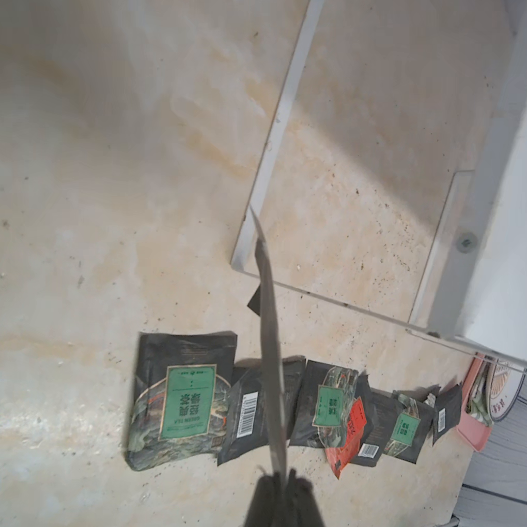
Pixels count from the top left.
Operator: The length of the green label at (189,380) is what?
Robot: 49 millimetres
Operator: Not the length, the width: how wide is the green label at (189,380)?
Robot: 35 millimetres
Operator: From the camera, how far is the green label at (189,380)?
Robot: 248 millimetres
